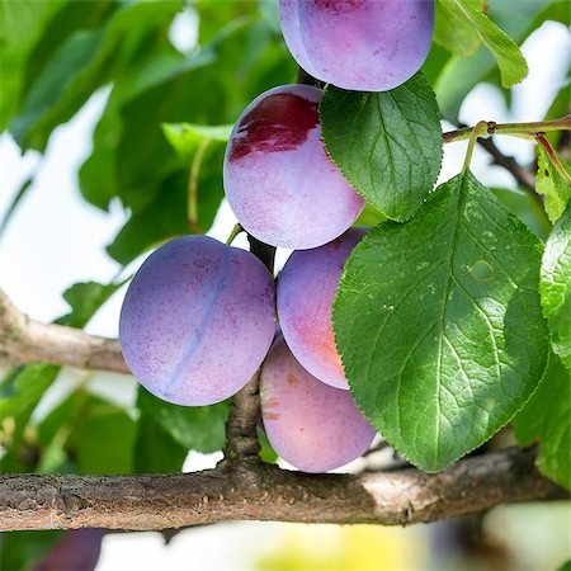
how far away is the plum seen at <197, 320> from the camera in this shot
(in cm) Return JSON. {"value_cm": 40.9}
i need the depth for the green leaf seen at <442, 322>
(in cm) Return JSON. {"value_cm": 39.1}
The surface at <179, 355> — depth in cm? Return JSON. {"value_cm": 41.0}
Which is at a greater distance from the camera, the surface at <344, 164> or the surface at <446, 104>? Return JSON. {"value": "surface at <446, 104>"}
